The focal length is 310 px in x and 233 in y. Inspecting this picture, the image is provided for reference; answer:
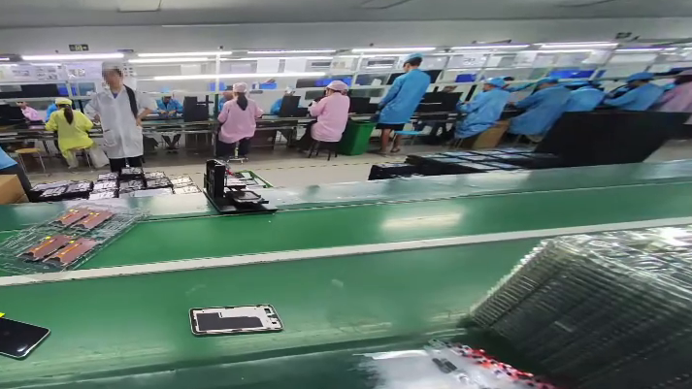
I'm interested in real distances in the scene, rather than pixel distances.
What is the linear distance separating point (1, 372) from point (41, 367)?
0.058 m

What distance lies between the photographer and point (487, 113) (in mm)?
6486

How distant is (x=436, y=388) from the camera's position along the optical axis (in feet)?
1.561

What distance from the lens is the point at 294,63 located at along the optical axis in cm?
465.0

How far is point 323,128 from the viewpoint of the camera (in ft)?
16.318

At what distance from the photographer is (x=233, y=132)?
150.81 inches

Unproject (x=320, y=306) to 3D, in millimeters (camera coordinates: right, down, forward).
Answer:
(-33, 286, 620)

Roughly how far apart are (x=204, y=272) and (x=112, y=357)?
313 mm

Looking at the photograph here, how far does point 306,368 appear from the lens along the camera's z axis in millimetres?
447

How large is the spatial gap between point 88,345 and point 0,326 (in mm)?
187

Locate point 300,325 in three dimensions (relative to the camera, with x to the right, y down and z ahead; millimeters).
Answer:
(-60, 307, 552)

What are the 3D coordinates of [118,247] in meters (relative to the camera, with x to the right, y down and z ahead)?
(-0.541, 0.164, 0.640)

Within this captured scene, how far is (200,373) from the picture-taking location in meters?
0.365

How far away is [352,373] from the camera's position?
469mm

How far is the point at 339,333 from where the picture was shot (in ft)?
1.815
